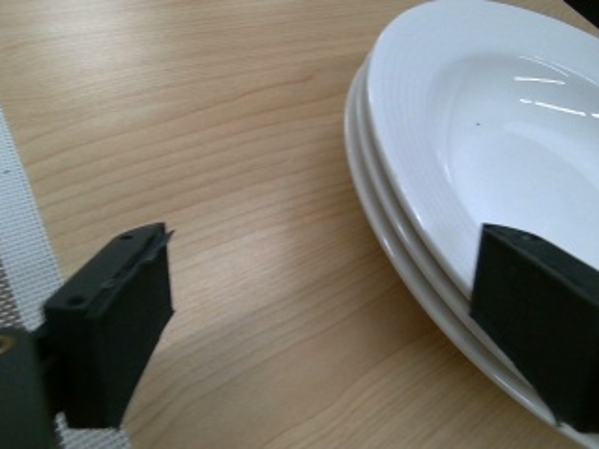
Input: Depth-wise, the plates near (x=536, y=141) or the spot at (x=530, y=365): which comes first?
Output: Going with the spot at (x=530, y=365).
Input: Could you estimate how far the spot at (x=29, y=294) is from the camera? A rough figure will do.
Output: 12 centimetres from the camera.
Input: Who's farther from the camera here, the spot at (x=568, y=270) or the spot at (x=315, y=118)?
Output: It's the spot at (x=315, y=118).
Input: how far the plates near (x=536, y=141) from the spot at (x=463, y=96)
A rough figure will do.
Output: My estimate is 5 centimetres.
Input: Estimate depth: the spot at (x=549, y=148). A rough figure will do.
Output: Maybe 21 centimetres.
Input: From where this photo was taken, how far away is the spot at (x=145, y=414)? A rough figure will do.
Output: 12 centimetres from the camera.
